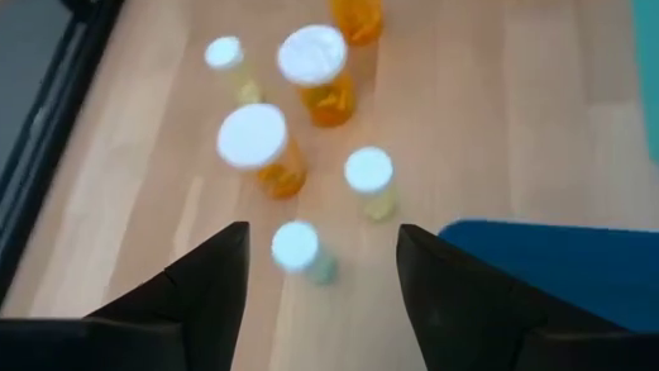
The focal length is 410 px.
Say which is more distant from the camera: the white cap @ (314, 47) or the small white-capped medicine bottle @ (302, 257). The white cap
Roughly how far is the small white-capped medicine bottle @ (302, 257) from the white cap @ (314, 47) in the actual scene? Approx. 13.5 cm
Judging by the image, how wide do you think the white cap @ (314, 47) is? Approx. 4.3 cm
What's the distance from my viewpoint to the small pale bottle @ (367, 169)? Approx. 21.9 cm
